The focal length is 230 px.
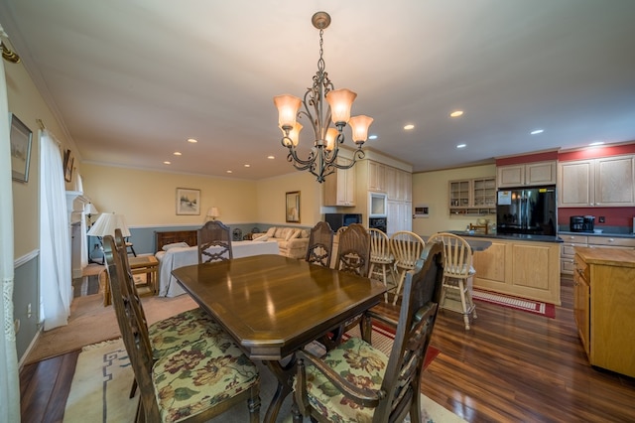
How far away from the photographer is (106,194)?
573 cm

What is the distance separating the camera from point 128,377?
178cm

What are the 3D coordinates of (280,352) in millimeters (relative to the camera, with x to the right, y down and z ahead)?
(-158, 600, 958)

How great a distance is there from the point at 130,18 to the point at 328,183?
11.9 feet

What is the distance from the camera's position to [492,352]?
207 cm

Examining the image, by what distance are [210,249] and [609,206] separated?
729cm

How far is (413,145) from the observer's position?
4.20m

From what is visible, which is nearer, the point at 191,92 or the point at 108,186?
the point at 191,92

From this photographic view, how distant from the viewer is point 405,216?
5.75 m

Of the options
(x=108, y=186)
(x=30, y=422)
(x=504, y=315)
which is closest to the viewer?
(x=30, y=422)

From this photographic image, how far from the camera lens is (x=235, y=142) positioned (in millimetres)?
4055

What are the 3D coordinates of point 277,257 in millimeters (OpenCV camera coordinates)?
(-458, 525, 2572)

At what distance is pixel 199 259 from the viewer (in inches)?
94.3

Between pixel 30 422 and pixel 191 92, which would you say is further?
pixel 191 92

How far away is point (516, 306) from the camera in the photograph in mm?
3078

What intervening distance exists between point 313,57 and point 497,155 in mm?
4905

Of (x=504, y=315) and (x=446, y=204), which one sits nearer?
(x=504, y=315)

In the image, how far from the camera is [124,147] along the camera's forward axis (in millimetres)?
4375

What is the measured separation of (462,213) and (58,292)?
24.8 feet

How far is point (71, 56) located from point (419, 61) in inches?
112

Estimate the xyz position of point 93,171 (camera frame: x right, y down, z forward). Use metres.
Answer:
(-5.52, -0.99, 5.57)

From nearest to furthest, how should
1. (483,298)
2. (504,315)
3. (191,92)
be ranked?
1. (191,92)
2. (504,315)
3. (483,298)

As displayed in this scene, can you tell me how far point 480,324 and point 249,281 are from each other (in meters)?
2.66
